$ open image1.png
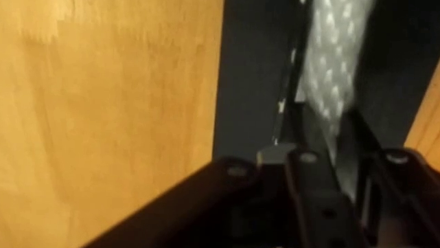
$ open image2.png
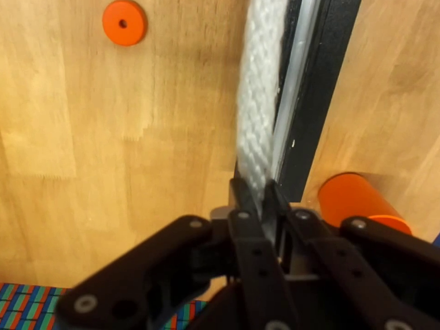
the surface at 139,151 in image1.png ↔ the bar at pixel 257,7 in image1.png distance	17.5 cm
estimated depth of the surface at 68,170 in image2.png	38.1 cm
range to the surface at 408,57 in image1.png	14.8 cm
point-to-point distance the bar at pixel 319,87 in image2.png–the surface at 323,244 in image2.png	19.4 cm
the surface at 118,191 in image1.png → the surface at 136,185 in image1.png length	1.7 cm
